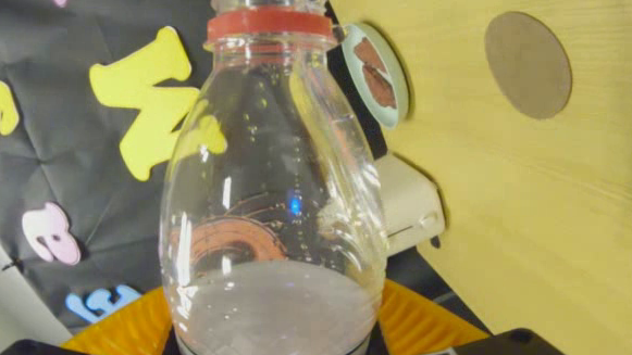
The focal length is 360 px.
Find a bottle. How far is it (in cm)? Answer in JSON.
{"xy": [270, 208], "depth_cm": 7.3}
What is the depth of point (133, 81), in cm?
83.4
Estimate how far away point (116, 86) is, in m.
0.842
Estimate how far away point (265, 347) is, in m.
0.070
